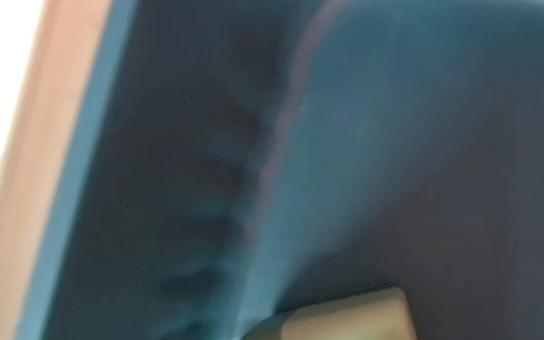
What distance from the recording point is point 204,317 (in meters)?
0.130

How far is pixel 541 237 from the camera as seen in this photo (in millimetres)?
105

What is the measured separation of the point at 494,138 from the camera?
0.112 metres

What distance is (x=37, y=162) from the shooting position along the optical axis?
0.316 ft

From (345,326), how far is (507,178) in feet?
0.208

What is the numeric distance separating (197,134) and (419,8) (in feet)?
0.254

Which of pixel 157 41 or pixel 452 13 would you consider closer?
pixel 157 41

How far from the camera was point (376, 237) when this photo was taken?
0.120m

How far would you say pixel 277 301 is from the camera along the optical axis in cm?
12.8

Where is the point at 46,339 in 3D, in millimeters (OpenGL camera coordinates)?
(-42, -30, -83)

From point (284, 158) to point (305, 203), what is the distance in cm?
1.5

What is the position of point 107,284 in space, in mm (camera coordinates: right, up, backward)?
(-35, -24, -94)

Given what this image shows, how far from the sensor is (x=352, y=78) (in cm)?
12.7

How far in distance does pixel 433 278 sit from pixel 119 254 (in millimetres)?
85

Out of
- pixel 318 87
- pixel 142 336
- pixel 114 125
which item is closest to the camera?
pixel 114 125

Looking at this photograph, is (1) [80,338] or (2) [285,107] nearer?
(1) [80,338]

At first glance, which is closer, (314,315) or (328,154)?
(314,315)

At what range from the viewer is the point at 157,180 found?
3.88 inches

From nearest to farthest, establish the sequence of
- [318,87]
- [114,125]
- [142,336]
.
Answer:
[114,125] < [142,336] < [318,87]

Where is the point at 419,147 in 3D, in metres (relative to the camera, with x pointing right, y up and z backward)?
(0.046, 0.007, -0.119)

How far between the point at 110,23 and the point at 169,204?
0.135 feet

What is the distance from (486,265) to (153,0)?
0.106 meters

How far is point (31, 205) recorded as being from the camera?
0.097 metres
